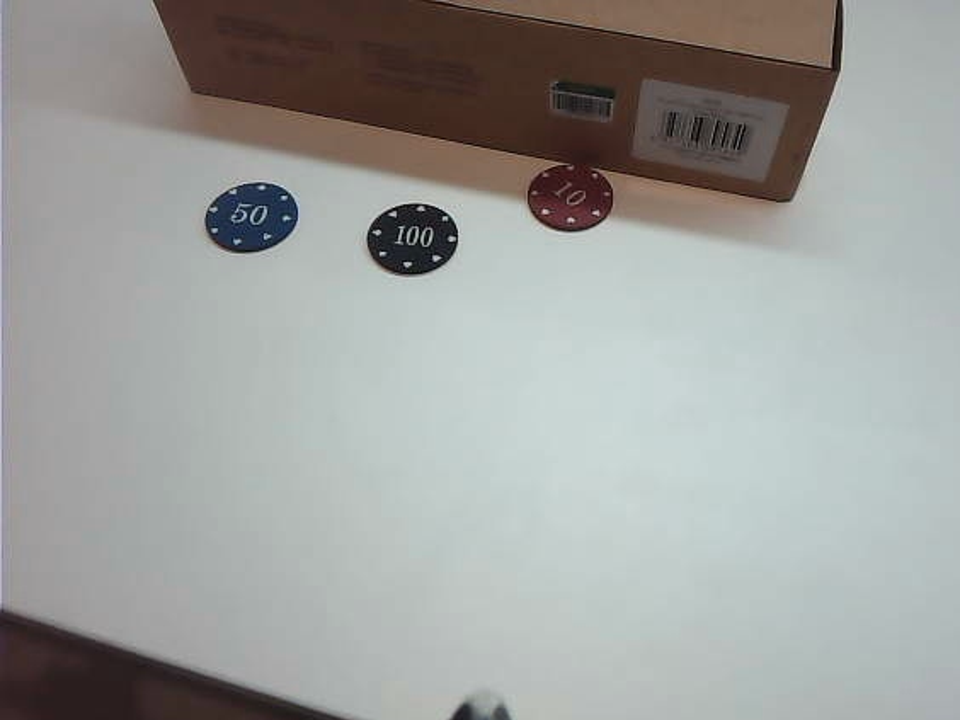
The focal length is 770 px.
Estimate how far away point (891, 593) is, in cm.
25.8
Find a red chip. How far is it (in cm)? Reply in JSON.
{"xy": [569, 196], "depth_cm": 34.5}
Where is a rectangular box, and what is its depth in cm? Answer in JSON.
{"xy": [494, 77], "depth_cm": 32.9}
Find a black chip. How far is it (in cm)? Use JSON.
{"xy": [414, 239], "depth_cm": 33.1}
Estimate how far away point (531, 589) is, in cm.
25.6
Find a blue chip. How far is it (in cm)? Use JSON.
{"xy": [252, 215], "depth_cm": 33.6}
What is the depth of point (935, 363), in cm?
30.5
